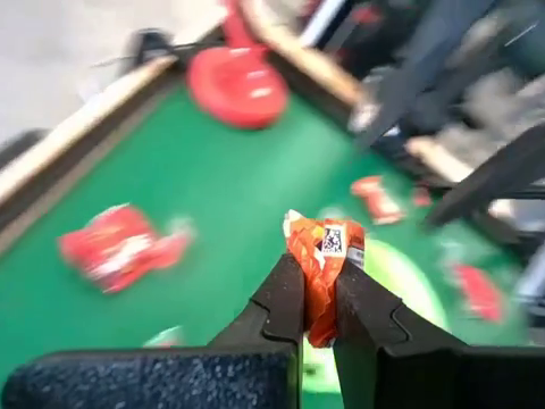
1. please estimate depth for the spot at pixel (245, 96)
~550 mm.
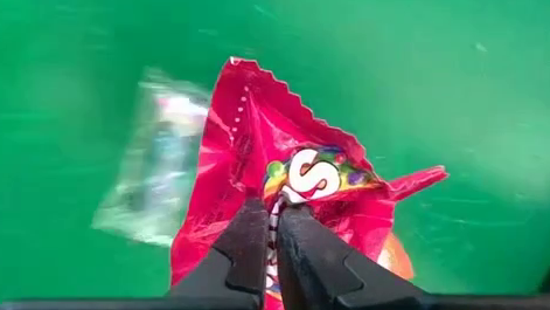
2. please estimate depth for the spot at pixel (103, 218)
~179 mm.
